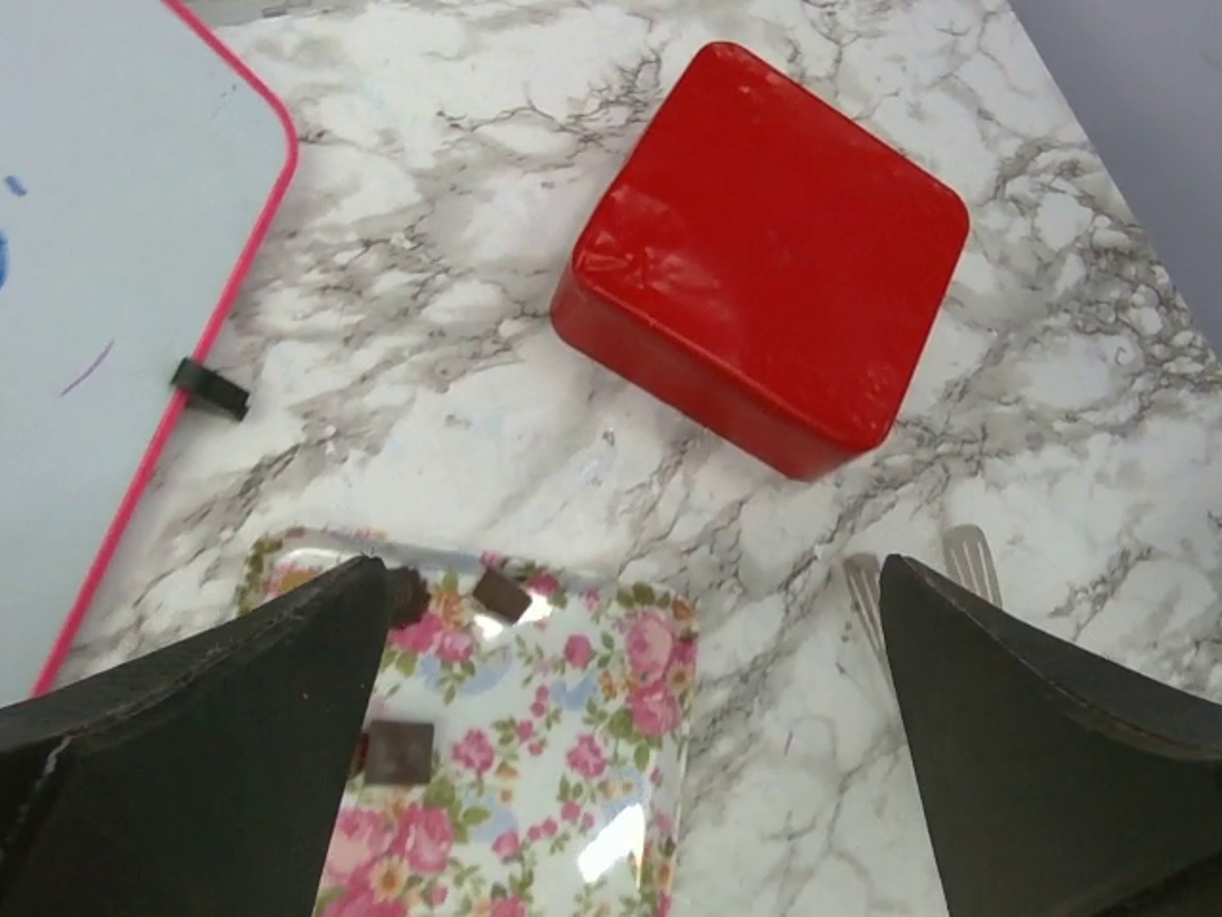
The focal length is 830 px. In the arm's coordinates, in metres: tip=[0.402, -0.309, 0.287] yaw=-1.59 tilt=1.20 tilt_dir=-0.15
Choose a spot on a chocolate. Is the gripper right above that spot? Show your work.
Chocolate: pixel (398, 765)
Where the gripper would land: (479, 673)
Offset right in the image ≈ -0.034 m
Offset up in the image ≈ -0.041 m
Image right, in the arm's axes = (cos(yaw), sin(yaw)) = (cos(-1.59), sin(-1.59)) = (-0.019, -1.000)
Image up, in the arm's axes = (-sin(yaw), cos(yaw)) = (1.000, -0.019)
Move = offset right × image right + offset up × image up = -0.034 × (-0.019, -1.000) + (-0.041) × (1.000, -0.019) = (-0.040, 0.035) m
New position = tip + move = (0.402, -0.309) + (-0.040, 0.035) = (0.362, -0.274) m
Distance to move = √((-0.040)² + 0.035²) = 0.053 m
Lined up (within 0.02 m)? 0.053 ≥ 0.02, so no
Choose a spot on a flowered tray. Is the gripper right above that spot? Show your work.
Flowered tray: pixel (531, 831)
Where the gripper would land: (479, 673)
Offset right in the image ≈ 0.027 m
Offset up in the image ≈ -0.071 m
Image right, in the arm's axes = (cos(yaw), sin(yaw)) = (cos(-1.59), sin(-1.59)) = (-0.019, -1.000)
Image up, in the arm's axes = (-sin(yaw), cos(yaw)) = (1.000, -0.019)
Move = offset right × image right + offset up × image up = 0.027 × (-0.019, -1.000) + (-0.071) × (1.000, -0.019) = (-0.072, -0.026) m
New position = tip + move = (0.402, -0.309) + (-0.072, -0.026) = (0.330, -0.335) m
Distance to move = √((-0.072)² + (-0.026)²) = 0.077 m
Lined up (within 0.02 m)? 0.077 ≥ 0.02, so no
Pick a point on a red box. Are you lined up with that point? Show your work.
Red box: pixel (757, 277)
Where the gripper would land: (479, 673)
Offset right in the image ≈ 0.120 m
Offset up in the image ≈ 0.193 m
Image right, in the arm's axes = (cos(yaw), sin(yaw)) = (cos(-1.59), sin(-1.59)) = (-0.019, -1.000)
Image up, in the arm's axes = (-sin(yaw), cos(yaw)) = (1.000, -0.019)
Move = offset right × image right + offset up × image up = 0.120 × (-0.019, -1.000) + 0.193 × (1.000, -0.019) = (0.191, -0.124) m
New position = tip + move = (0.402, -0.309) + (0.191, -0.124) = (0.593, -0.433) m
Distance to move = √(0.191² + (-0.124)²) = 0.228 m
Lined up (within 0.02 m)? 0.228 ≥ 0.02, so no
